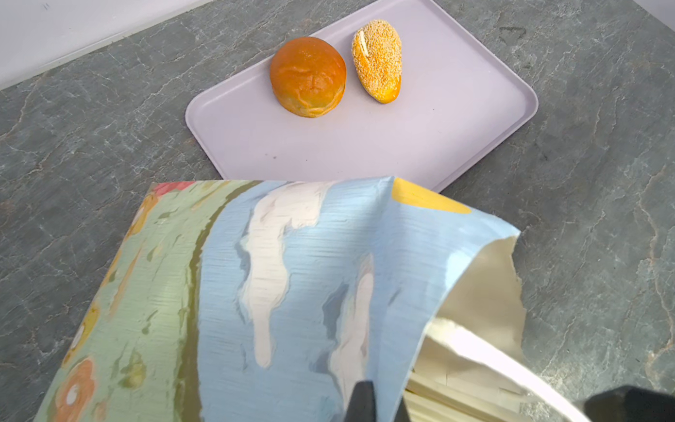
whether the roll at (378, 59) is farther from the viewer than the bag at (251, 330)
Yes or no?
yes
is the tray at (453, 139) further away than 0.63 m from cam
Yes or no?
no
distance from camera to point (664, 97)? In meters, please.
0.419 m
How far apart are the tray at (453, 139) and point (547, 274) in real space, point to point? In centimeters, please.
18.0 cm
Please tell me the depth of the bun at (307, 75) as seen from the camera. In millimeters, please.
383 mm
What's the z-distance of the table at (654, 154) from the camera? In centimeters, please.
38.4 cm
